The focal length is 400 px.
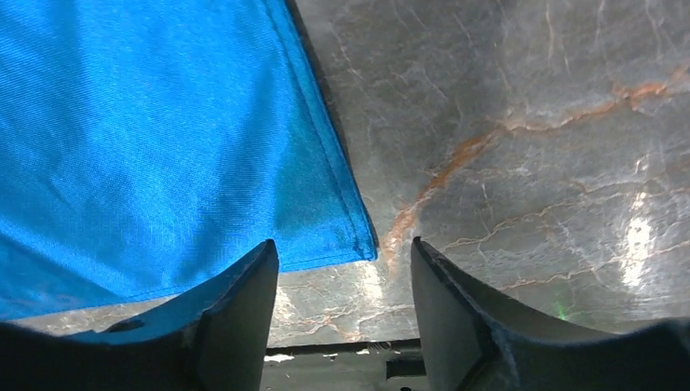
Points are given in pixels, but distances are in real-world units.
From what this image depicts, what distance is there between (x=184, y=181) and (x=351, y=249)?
2.80 inches

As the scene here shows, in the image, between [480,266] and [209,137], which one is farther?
[480,266]

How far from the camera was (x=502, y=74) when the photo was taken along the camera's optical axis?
0.116 m

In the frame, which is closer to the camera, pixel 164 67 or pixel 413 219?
pixel 164 67

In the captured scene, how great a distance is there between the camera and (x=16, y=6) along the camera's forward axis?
11.9 centimetres

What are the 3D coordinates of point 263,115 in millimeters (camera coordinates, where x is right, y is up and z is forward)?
(-27, 26, 133)

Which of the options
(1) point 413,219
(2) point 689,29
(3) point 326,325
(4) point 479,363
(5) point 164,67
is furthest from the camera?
(3) point 326,325

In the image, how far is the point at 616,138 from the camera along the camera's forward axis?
12.4 cm

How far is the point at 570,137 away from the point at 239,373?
0.119 metres

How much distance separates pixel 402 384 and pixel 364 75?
0.180 metres

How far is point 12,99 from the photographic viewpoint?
0.461ft

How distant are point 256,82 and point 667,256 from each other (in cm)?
16.4

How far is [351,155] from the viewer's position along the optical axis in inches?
5.50

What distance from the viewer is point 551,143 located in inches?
5.04

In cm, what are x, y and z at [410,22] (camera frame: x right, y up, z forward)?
(1.8, 4.7, 11.0)

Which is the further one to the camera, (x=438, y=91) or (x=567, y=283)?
(x=567, y=283)

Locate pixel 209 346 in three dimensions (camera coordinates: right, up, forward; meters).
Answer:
(-0.027, -0.030, 0.078)

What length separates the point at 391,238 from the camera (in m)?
0.163

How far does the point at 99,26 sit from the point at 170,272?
113mm

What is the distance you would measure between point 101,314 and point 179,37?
180 millimetres

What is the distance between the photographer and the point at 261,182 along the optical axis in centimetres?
15.1

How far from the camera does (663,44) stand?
4.17 inches

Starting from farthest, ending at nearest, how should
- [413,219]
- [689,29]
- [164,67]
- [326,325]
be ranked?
[326,325]
[413,219]
[164,67]
[689,29]
